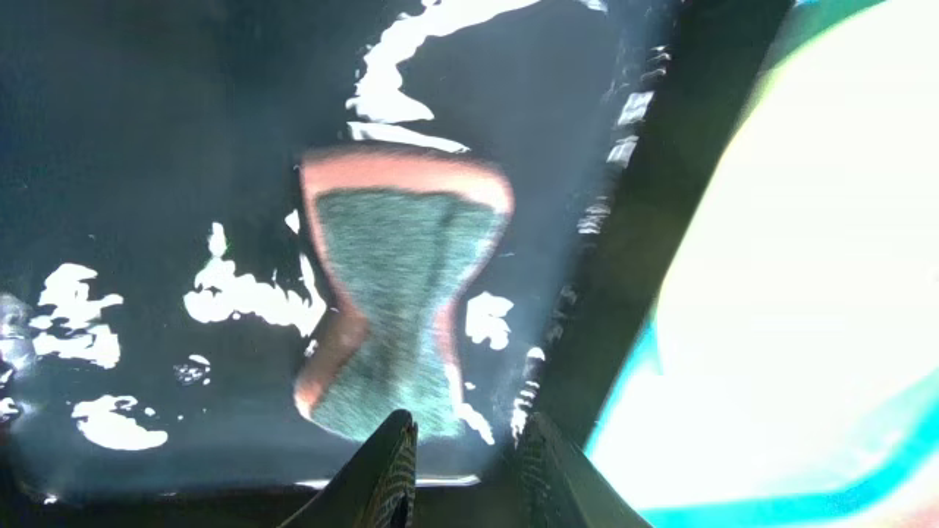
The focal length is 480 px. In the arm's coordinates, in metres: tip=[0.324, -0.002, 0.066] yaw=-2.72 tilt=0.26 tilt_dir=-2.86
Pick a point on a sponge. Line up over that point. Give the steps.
Sponge: at (396, 294)
Spot straight below the gripper: (425, 303)
Gap right in the image: about -0.008 m
Gap up in the image: about 0.005 m
Image right, in the arm's axes = (cos(yaw), sin(yaw)) = (cos(-2.72), sin(-2.72)) = (-0.912, -0.409)
Image up, in the arm's axes = (-sin(yaw), cos(yaw)) = (0.409, -0.912)
Move = gap right * image right + gap up * image up = -0.008 * (-0.912, -0.409) + 0.005 * (0.409, -0.912) = (0.009, -0.001) m
Goal = tip + move = (0.324, -0.002) + (0.009, -0.001) = (0.333, -0.003) m
Distance to move = sqrt(0.009^2 + (-0.001)^2) = 0.009 m
Lined up already (within 0.02 m)? 0.009 < 0.02, so yes
